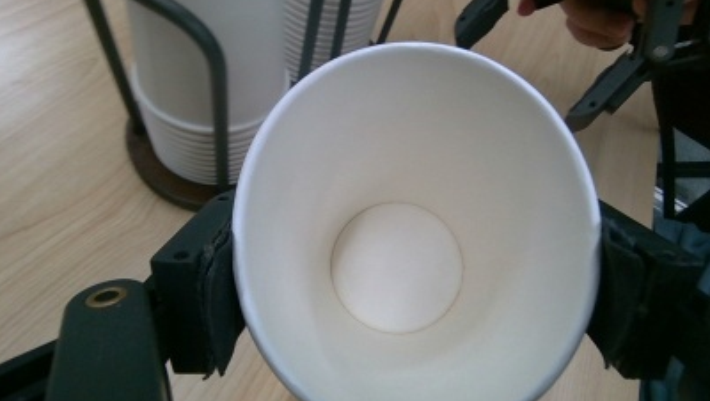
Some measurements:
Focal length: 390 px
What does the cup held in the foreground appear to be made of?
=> White paper
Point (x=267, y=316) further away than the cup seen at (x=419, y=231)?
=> no
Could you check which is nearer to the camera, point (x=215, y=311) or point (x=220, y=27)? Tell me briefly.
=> It looks like point (x=215, y=311) is nearer.
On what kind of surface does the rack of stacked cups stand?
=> It stands on a light wood-grain tabletop.
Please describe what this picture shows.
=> The picture shows an empty white cup held between the dark jaws of a gripper, with stacked white cups in a rack behind it and part of another gripper near a person's hand.
